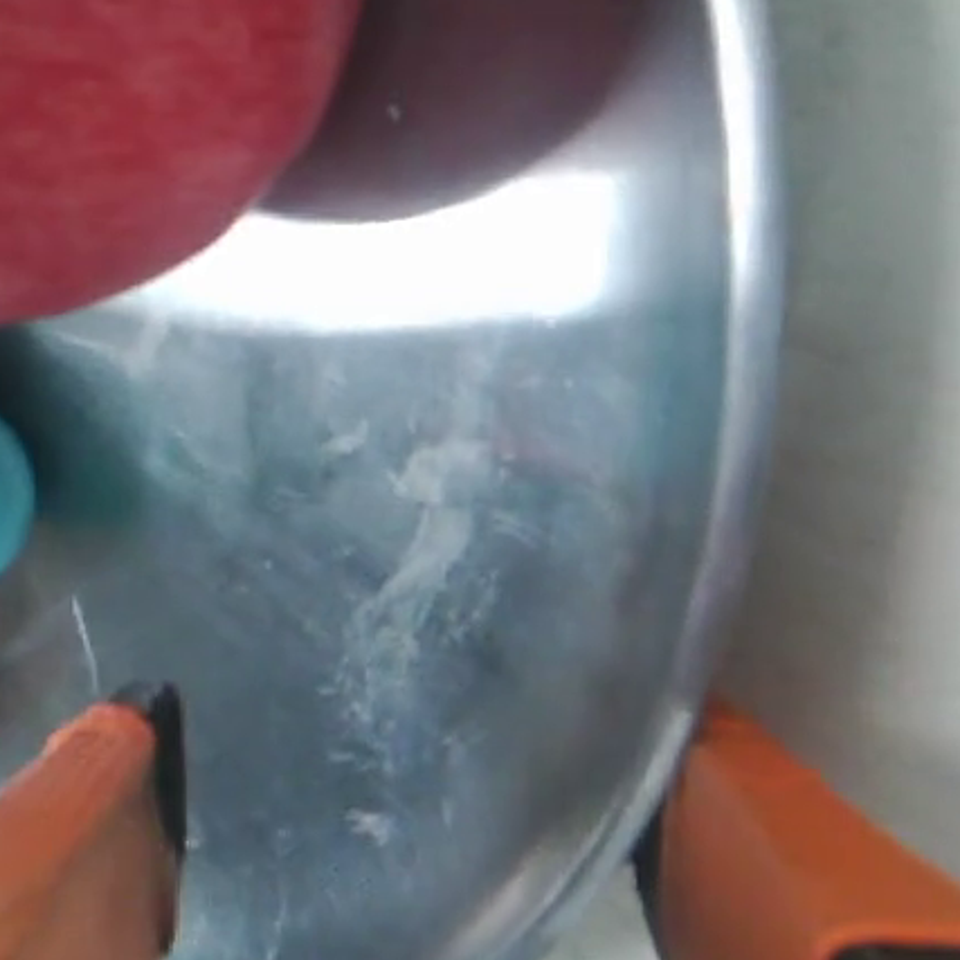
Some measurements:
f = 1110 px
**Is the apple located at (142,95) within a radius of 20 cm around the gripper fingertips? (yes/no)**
Yes

